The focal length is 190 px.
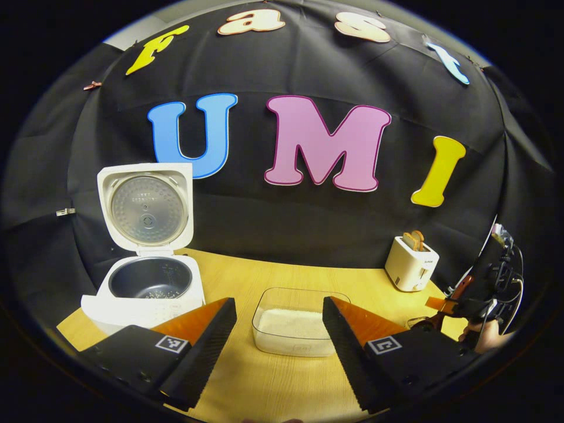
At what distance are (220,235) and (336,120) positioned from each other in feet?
1.820

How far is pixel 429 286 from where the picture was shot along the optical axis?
49.3 centimetres

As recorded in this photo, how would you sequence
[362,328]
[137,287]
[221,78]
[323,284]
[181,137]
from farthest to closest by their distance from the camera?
[323,284], [181,137], [221,78], [137,287], [362,328]

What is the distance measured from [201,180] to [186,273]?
323mm

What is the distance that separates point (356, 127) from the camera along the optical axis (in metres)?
0.436

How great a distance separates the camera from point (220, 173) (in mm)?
528

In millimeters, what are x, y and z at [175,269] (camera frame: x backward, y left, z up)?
(-389, 262, -161)

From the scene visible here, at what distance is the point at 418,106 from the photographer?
371 millimetres

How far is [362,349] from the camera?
0.061m

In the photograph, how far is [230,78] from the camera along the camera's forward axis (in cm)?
40.0

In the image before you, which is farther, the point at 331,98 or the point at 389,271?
the point at 389,271

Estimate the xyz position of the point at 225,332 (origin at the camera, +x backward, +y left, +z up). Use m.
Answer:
(-0.105, 0.041, -0.098)

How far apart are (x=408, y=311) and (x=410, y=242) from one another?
9.89 inches

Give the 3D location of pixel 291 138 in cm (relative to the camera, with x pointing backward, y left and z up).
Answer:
(-47.0, -2.5, 22.3)

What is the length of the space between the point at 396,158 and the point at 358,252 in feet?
1.249

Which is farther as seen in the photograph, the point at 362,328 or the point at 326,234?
the point at 326,234

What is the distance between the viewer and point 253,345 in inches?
12.04

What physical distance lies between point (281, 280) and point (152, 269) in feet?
1.285

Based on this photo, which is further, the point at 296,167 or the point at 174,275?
the point at 296,167

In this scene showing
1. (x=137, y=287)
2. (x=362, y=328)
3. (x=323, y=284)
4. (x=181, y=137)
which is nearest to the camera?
(x=362, y=328)

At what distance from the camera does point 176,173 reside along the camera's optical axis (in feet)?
1.177

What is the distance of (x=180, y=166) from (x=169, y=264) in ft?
0.886

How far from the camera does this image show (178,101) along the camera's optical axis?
426 millimetres
